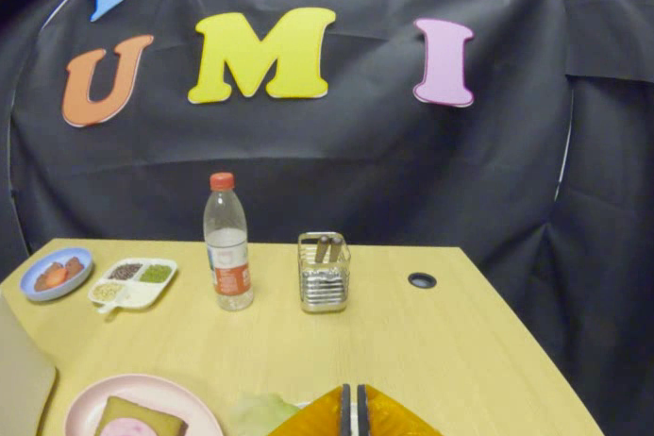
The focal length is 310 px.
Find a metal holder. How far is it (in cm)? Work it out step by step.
Position in the image: (324, 273)
Opposite edges: (299, 272), (348, 272)
Size in pixels = 348 - 299 = 49 px
True size ≈ 7.4 cm
Distance = focal length × true size / size in pixels = 310 × 7.4 / 49 = 46.8 cm
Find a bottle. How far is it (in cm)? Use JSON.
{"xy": [226, 248], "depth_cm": 39.7}
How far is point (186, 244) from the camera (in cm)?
64.3
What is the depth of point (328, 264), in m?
0.437
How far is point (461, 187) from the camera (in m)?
0.811
